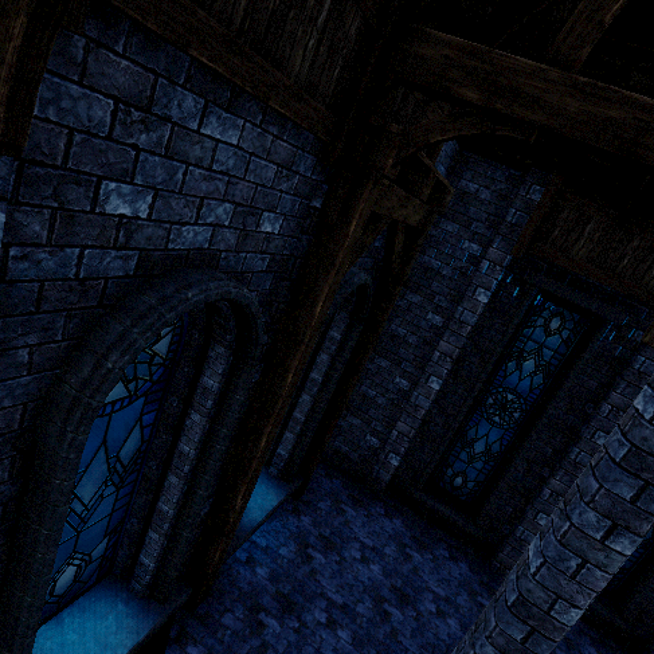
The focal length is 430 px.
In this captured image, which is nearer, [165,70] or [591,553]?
[165,70]

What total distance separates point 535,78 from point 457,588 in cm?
811

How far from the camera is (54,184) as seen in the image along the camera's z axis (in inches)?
77.6

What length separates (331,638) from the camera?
19.6ft

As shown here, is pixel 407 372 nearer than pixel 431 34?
No

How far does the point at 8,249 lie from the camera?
76.1 inches

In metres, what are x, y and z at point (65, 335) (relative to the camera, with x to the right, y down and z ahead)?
(-1.42, 0.05, 2.39)

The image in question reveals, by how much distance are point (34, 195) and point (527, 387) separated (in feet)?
27.4

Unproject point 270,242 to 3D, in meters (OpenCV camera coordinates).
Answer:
(-0.48, -0.72, 3.76)

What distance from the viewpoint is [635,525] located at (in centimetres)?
315

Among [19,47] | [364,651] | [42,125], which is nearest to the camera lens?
[19,47]

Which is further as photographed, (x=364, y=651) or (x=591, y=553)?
(x=364, y=651)

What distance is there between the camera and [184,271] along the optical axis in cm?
290

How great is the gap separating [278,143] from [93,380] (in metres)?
2.04

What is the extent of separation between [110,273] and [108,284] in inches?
2.6

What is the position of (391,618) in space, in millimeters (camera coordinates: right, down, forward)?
(1028, 4620, 6629)

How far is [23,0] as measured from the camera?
1.26 meters

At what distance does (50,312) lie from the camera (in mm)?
2250

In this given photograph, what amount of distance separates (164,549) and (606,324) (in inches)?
296

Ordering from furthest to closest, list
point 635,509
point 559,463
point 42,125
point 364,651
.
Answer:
point 559,463, point 364,651, point 635,509, point 42,125

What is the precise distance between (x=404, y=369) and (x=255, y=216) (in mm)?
6039

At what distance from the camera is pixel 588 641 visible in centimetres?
772

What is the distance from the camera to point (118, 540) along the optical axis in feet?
15.7
